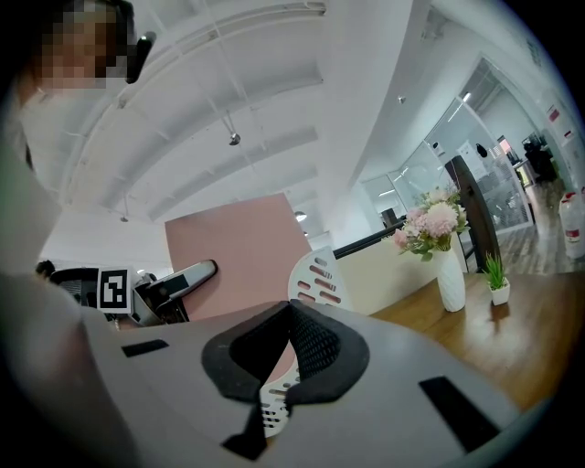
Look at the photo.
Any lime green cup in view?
no
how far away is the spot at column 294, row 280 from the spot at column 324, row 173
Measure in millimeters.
approx. 3881 mm
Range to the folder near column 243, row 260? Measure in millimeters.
approx. 201 mm
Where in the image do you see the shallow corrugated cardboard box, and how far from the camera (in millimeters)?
not in this picture
